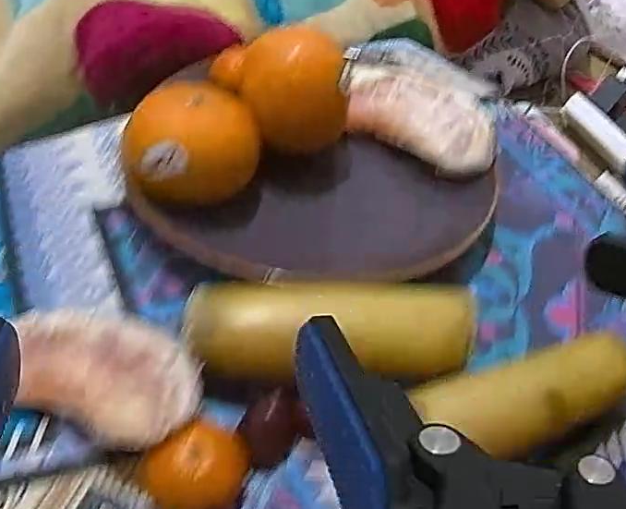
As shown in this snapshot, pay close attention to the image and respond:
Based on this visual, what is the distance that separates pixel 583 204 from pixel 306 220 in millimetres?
170

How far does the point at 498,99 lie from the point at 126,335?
29.2 centimetres

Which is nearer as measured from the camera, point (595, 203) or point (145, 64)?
point (595, 203)

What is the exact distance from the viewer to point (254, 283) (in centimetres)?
22.0

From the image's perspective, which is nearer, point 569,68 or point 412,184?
point 412,184

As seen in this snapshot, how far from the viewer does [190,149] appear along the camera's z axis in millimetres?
230

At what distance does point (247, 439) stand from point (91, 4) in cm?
39.0

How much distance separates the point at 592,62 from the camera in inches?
35.09

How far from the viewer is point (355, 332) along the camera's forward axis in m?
0.200

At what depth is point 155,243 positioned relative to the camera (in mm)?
257

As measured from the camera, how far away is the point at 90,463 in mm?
185

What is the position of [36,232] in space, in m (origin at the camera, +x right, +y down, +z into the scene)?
(-0.133, -0.009, 0.252)

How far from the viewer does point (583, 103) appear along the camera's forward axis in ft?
2.235

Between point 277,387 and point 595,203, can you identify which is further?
point 595,203

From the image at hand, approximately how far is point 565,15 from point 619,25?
173 mm

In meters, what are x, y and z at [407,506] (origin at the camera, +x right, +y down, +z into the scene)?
(0.015, 0.034, 0.073)

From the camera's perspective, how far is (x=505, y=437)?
0.596 ft
